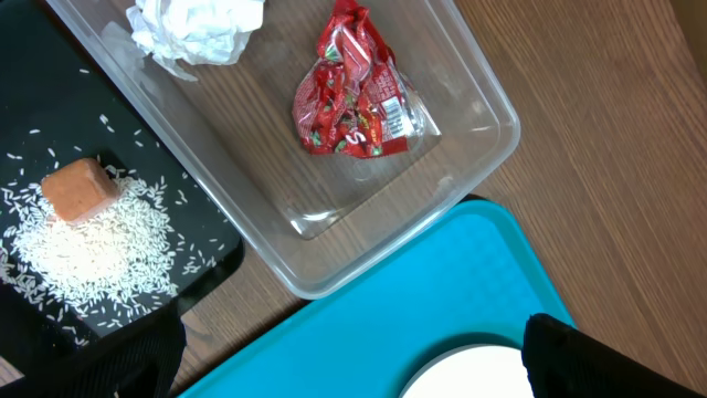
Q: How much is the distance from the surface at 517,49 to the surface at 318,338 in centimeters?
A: 32.6
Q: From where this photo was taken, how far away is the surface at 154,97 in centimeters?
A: 21.0
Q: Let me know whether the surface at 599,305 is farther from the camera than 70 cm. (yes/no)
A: no
